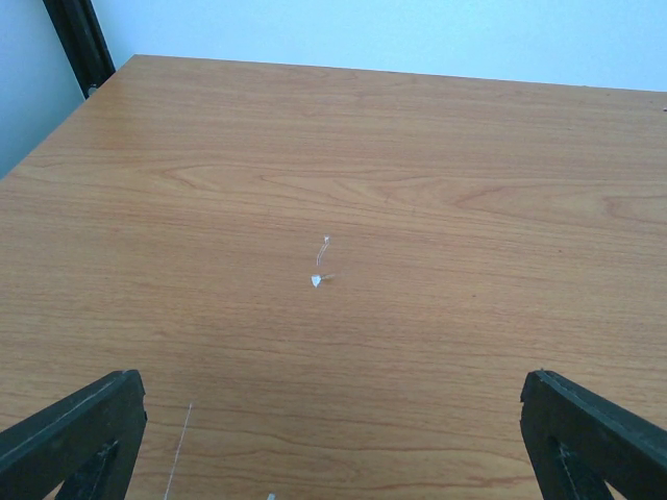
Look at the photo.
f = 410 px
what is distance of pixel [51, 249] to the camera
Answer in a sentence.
Measured from the camera, pixel [51, 249] is 23.4 cm away.
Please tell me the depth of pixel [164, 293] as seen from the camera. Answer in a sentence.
The depth of pixel [164, 293] is 21.6 cm.
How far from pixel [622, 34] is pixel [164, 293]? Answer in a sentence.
In the real scene, pixel [164, 293] and pixel [622, 34] are separated by 45.9 cm, point to point.
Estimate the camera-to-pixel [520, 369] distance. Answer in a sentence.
The depth of pixel [520, 369] is 19.3 cm.
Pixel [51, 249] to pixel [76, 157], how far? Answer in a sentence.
The segment joining pixel [51, 249] and pixel [76, 157] has a length of 9.7 cm.
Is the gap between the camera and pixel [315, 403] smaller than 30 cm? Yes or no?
yes
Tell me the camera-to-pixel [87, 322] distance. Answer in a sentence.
Seen from the camera, pixel [87, 322] lies at a depth of 20.1 cm.
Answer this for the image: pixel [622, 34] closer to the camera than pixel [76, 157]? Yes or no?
no
